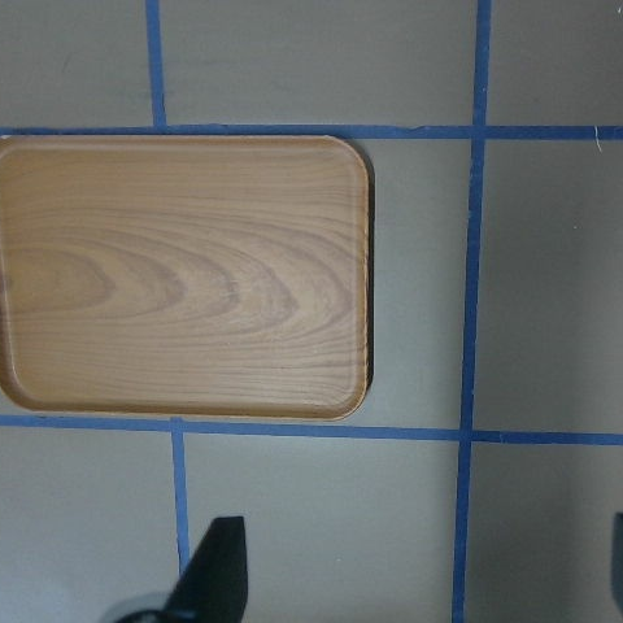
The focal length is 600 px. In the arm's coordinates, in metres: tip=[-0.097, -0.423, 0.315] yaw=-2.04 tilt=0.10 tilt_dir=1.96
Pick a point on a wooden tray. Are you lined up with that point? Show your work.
Wooden tray: pixel (171, 273)
Going straight down, the gripper lands at: (422, 311)
Gap right in the picture ≈ -0.200 m
Gap up in the picture ≈ 0.032 m
Picture right, in the arm's axes = (cos(yaw), sin(yaw)) = (cos(-2.04), sin(-2.04)) = (-0.452, -0.892)
Picture up, in the arm's axes = (-sin(yaw), cos(yaw)) = (0.892, -0.452)
Move = gap right × picture right + gap up × picture up = -0.200 × (-0.452, -0.892) + 0.032 × (0.892, -0.452) = (0.119, 0.164) m
New position = tip + move = (-0.097, -0.423) + (0.119, 0.164) = (0.022, -0.259) m
Length of the move = √(0.119² + 0.164²) = 0.203 m
Lined up (within 0.02 m)? 0.203 ≥ 0.02, so no
